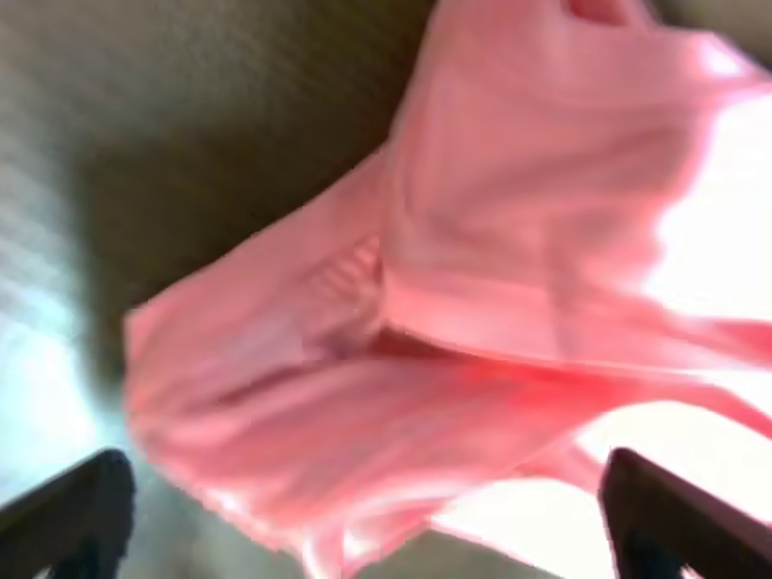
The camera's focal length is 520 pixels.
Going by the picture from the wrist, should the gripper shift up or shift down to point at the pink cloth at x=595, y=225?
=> up
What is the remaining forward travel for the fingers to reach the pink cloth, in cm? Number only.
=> 3.2
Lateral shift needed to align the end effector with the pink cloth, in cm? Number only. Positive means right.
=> +5.0
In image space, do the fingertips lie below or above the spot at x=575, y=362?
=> below
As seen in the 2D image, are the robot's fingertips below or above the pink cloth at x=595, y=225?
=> below
